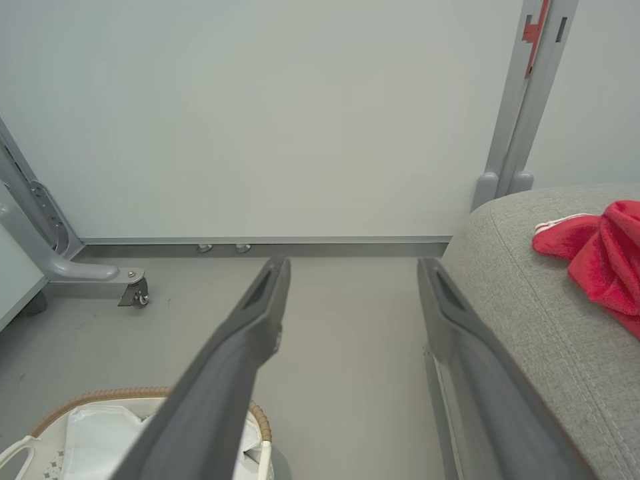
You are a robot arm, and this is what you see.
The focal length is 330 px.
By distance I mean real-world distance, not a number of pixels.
Point (359, 149) and point (183, 335) sit about 51 centimetres from each other.
Between point (407, 311) and point (504, 59), the nearer to the camera turns out to be point (504, 59).
From where the picture was taken, point (303, 24) is about 51 centimetres away.
Point (359, 149) sits 62 centimetres from the camera.
The distance between the lens and point (132, 174) is 70 centimetres.
Seen from the camera, point (183, 335) lies at a depth of 67 centimetres.
